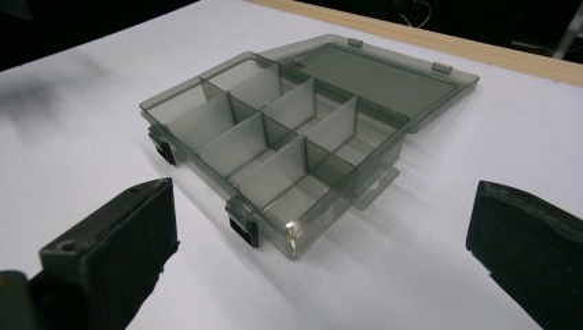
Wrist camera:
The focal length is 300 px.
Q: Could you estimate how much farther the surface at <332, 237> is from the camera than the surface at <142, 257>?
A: About 134 mm.
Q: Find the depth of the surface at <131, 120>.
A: Maybe 332 mm.
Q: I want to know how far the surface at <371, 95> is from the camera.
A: The depth is 311 mm.
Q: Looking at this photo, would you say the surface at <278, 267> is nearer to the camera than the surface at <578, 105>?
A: Yes
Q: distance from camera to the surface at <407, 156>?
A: About 250 mm.
